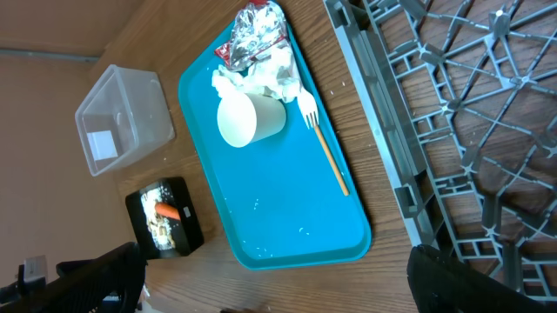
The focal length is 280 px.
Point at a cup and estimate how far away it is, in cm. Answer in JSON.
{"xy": [250, 113], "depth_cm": 37.0}
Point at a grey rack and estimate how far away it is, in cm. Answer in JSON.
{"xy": [405, 131], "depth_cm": 29.4}
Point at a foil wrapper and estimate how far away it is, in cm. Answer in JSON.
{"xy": [259, 25], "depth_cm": 40.0}
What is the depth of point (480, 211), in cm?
29.7
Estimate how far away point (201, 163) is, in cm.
57.4
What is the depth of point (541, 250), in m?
0.27
